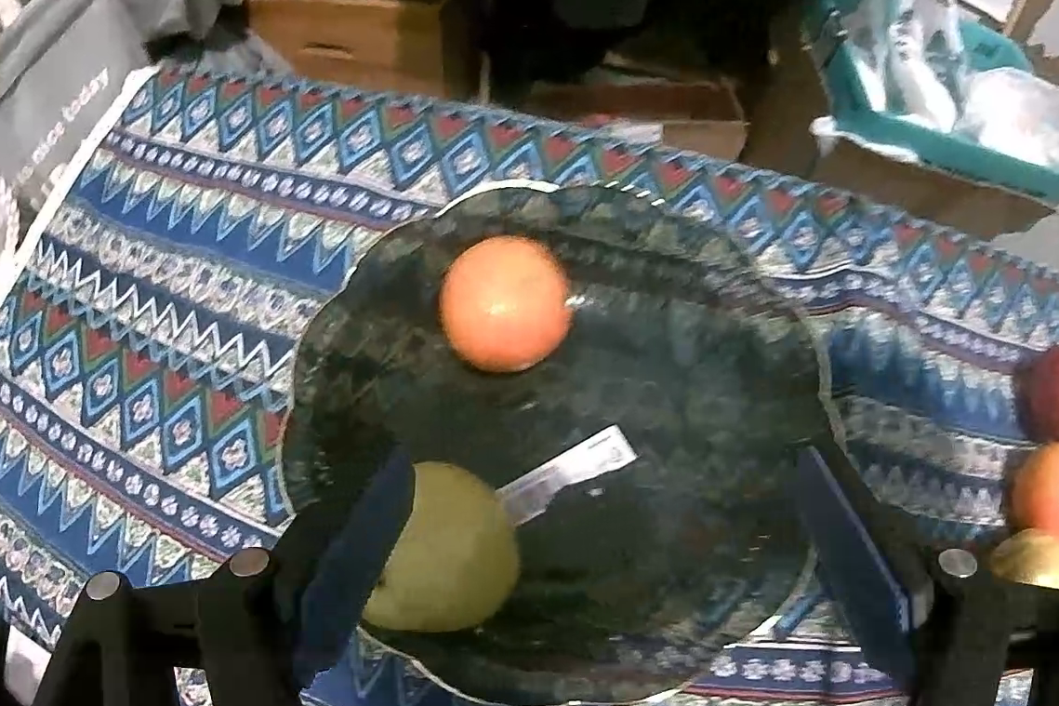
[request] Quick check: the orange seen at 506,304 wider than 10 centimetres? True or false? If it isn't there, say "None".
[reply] False
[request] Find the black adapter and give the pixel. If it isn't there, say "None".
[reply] None
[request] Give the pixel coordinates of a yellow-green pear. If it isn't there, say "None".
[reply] 457,552
